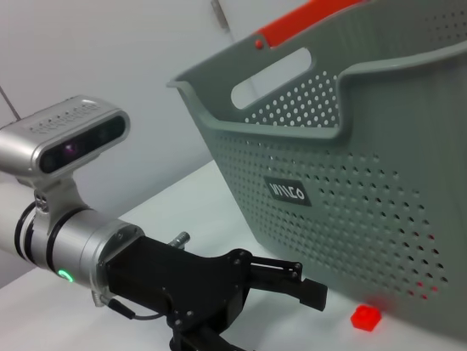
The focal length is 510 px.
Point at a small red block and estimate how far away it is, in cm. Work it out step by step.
Location: (367, 316)
Opposite edges: (355, 311), (376, 324)
Span in the image = √((376 - 355)² + (324 - 311)²) = 25 px
True span ≈ 1.8 cm
Depth = focal length · true span / span in the image = 510 · 1.8 / 25 = 36.7 cm
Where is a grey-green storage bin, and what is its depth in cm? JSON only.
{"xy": [402, 217], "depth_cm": 30.0}
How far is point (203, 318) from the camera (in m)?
0.320
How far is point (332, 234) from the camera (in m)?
0.371
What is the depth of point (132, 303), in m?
0.562
